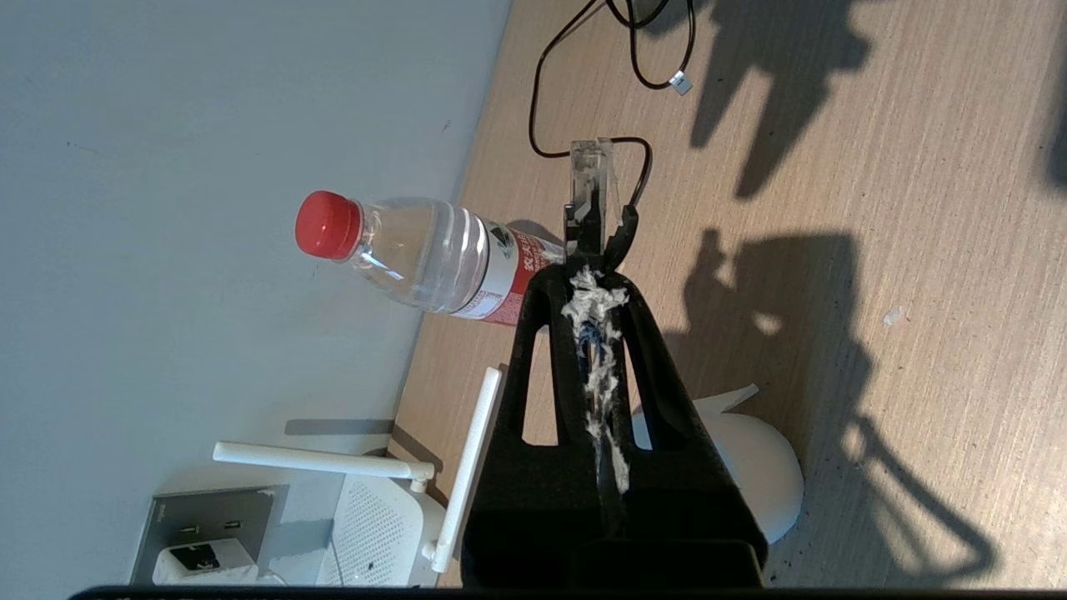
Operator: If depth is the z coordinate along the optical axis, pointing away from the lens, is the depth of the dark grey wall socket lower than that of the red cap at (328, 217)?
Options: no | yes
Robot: no
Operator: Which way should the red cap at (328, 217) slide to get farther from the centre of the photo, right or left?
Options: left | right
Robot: left
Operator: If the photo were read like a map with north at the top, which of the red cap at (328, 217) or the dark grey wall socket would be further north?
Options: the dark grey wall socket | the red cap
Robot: the red cap
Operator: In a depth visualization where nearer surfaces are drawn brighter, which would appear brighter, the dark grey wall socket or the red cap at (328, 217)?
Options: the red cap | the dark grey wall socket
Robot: the red cap
